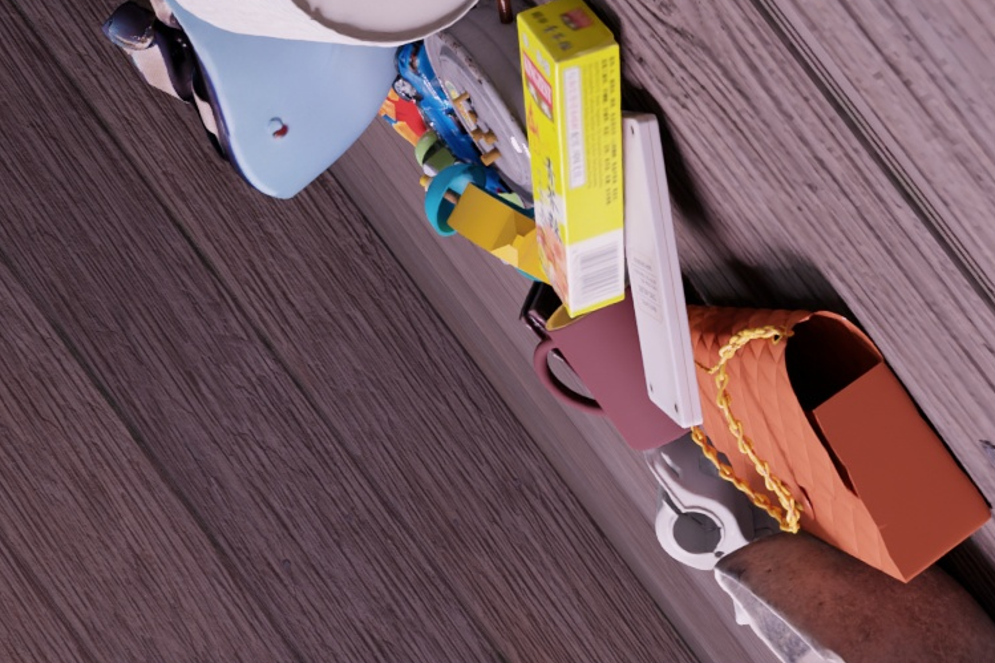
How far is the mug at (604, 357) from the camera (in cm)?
67.6
